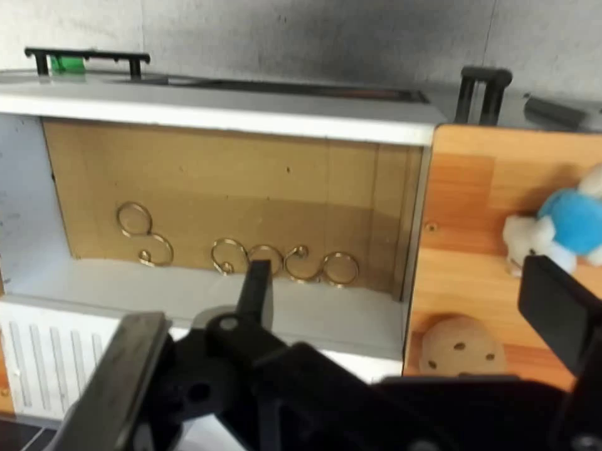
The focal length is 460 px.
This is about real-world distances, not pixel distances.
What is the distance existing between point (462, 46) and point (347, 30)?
0.706ft

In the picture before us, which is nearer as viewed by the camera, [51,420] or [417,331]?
[417,331]

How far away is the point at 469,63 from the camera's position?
2.789 ft

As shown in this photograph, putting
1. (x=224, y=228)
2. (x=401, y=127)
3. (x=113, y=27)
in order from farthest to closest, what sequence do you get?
(x=113, y=27), (x=224, y=228), (x=401, y=127)

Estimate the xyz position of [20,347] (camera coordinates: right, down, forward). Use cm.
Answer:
(-23.6, 10.3, 40.0)

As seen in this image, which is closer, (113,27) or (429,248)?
(429,248)

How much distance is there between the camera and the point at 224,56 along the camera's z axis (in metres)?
0.913

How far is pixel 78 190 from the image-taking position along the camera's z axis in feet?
1.480

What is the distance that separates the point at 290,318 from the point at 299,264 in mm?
73

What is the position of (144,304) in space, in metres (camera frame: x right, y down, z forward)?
(-0.131, 0.066, 0.395)

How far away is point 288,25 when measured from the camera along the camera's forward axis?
0.875m

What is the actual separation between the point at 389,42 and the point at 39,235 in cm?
68.4

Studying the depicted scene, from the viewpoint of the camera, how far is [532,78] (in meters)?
0.847

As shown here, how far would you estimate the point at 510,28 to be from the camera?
2.701 ft

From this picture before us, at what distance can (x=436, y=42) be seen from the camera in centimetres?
84.4

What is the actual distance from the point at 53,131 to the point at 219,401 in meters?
0.404

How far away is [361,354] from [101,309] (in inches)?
8.44

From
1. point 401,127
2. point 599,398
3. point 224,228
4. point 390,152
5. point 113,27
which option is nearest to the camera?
point 599,398

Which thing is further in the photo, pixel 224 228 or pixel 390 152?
pixel 224 228

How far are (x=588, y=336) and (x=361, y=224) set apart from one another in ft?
0.963

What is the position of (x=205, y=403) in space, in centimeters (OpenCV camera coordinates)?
(-2.4, 4.4, 11.5)

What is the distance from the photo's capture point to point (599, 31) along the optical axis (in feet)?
2.644

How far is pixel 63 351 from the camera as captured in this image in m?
0.393
